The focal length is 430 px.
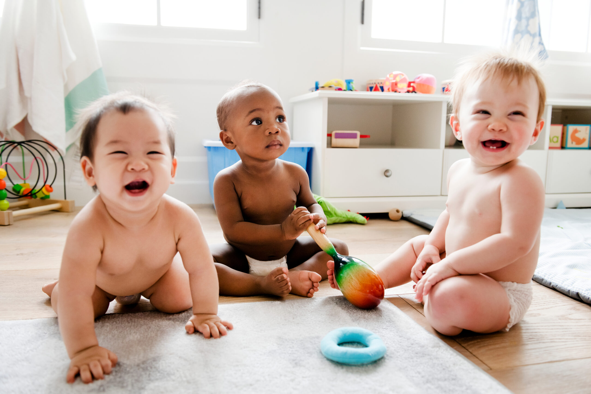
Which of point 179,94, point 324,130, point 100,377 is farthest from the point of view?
point 179,94

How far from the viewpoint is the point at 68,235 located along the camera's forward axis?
0.63 m

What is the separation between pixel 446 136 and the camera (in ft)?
6.71

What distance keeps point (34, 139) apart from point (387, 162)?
1.45 meters

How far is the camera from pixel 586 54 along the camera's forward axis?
7.82 ft

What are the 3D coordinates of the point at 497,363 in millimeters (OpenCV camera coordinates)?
(293, 241, 620)

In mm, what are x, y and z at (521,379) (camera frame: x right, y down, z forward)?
(306, 247, 579)

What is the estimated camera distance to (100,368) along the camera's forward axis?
554 millimetres

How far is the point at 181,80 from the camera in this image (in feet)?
6.41

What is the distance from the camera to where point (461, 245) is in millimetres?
755

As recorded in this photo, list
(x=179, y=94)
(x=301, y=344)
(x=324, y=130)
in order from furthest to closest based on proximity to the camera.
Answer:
(x=179, y=94) > (x=324, y=130) > (x=301, y=344)

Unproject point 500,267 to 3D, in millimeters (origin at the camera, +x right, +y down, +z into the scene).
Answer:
(328, 113, 684)

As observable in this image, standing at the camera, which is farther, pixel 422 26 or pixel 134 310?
pixel 422 26

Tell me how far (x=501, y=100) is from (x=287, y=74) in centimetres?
147

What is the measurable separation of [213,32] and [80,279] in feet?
5.29

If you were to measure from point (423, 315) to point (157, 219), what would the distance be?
503mm

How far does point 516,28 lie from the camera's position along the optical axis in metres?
2.04

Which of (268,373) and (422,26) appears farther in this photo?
(422,26)

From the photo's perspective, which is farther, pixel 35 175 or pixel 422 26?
pixel 422 26

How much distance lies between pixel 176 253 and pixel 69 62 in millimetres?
1302

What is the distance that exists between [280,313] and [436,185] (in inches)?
47.5

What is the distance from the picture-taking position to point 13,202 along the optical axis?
5.87ft

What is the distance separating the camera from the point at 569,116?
2297 millimetres
